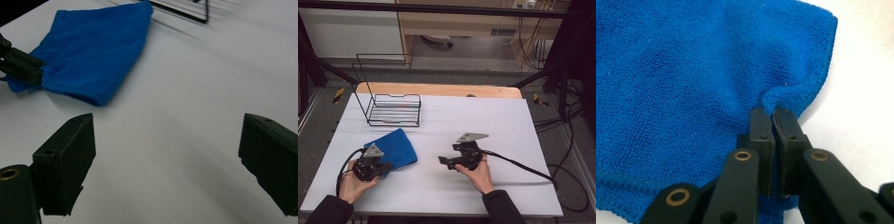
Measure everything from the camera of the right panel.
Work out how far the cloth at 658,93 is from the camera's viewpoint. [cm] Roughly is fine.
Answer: The depth is 11 centimeters.
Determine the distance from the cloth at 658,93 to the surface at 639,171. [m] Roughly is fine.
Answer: Straight line: 0.04 meters.
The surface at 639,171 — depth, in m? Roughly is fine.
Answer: Somewhere near 0.09 meters.
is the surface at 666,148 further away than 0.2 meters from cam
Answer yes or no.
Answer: no
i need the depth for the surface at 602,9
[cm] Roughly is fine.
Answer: Maybe 12 centimeters.
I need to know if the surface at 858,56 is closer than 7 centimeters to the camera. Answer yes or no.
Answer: no
